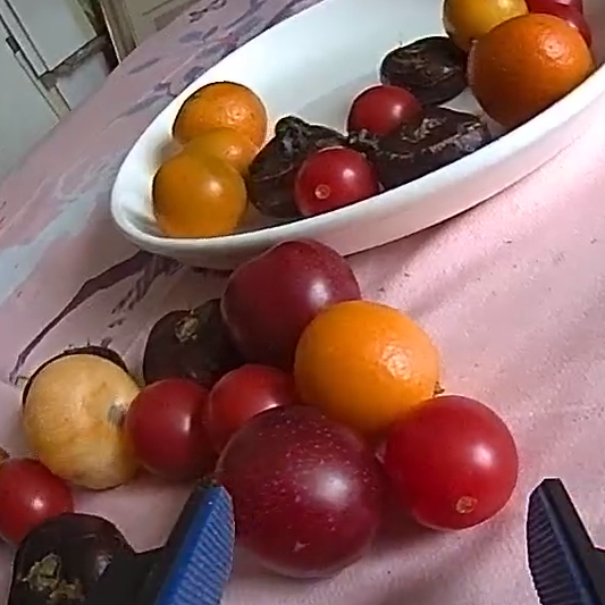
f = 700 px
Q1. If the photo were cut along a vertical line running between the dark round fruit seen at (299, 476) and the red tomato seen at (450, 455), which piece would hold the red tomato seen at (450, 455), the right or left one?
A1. Right

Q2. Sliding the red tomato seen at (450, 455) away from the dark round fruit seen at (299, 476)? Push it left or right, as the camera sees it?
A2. Right

